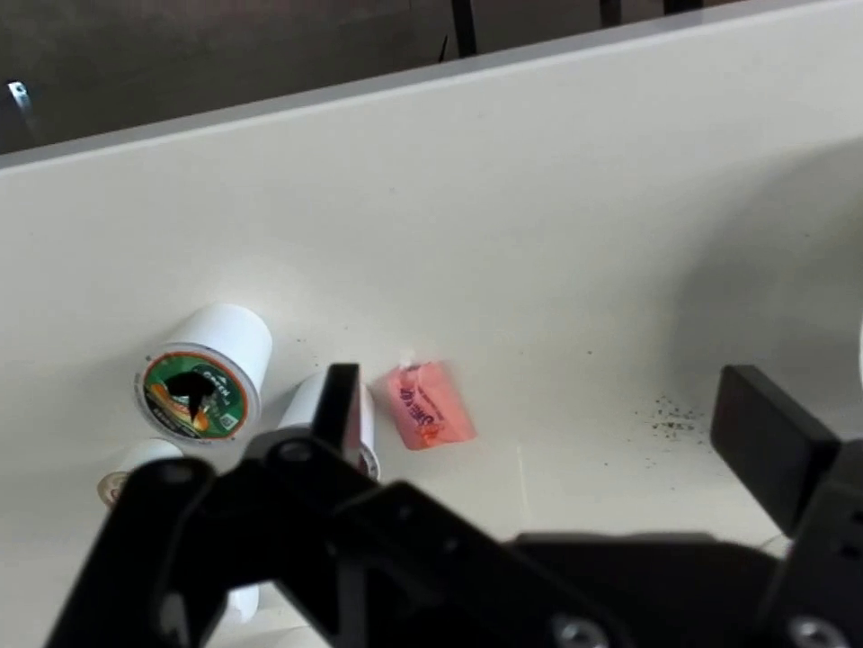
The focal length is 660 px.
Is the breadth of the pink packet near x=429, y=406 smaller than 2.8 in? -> yes
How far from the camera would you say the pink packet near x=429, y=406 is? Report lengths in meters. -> 0.292 m
